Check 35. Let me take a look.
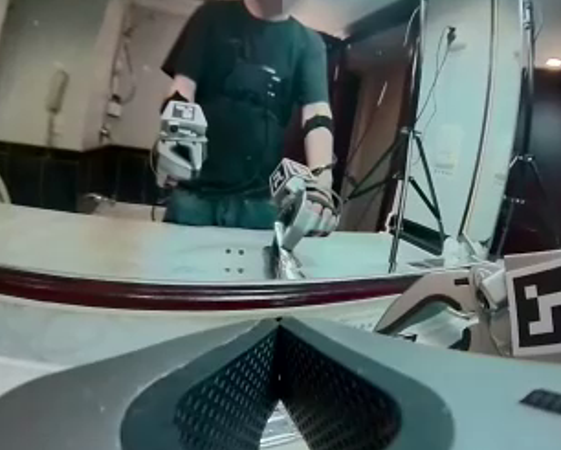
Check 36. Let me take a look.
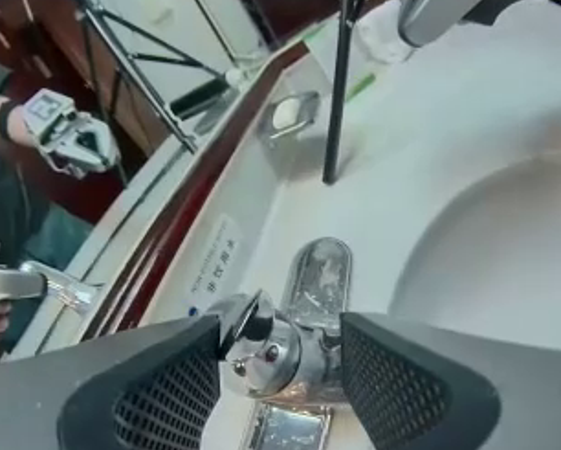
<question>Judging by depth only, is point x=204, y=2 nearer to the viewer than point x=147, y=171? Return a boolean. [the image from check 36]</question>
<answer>true</answer>
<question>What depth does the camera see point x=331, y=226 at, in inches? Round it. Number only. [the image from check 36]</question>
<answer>12</answer>
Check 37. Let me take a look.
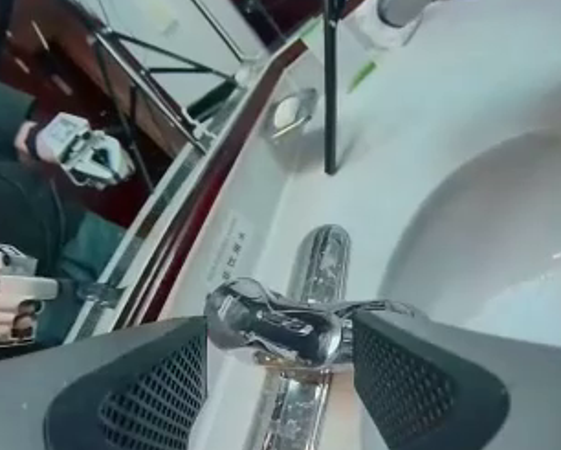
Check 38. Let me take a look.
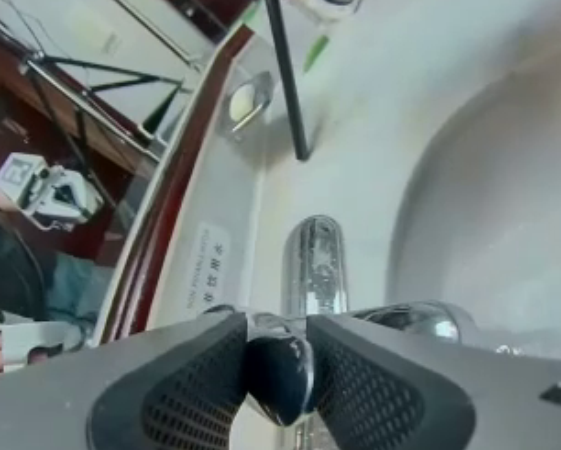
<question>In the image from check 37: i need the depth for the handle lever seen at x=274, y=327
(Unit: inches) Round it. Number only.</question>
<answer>6</answer>
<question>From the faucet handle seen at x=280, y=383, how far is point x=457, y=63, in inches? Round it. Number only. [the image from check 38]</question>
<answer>13</answer>
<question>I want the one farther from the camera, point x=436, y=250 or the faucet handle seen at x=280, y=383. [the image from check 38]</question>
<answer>point x=436, y=250</answer>
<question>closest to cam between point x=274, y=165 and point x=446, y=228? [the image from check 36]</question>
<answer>point x=446, y=228</answer>
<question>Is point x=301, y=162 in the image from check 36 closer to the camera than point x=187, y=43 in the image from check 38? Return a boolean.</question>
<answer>true</answer>
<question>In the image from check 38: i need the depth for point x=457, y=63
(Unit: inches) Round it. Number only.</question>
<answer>9</answer>
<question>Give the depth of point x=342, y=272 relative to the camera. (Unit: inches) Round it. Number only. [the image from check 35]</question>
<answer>31</answer>
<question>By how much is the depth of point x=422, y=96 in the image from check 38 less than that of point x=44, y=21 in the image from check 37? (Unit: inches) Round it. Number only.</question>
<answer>30</answer>
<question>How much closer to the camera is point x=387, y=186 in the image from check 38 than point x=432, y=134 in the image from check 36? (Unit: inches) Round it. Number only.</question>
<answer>3</answer>
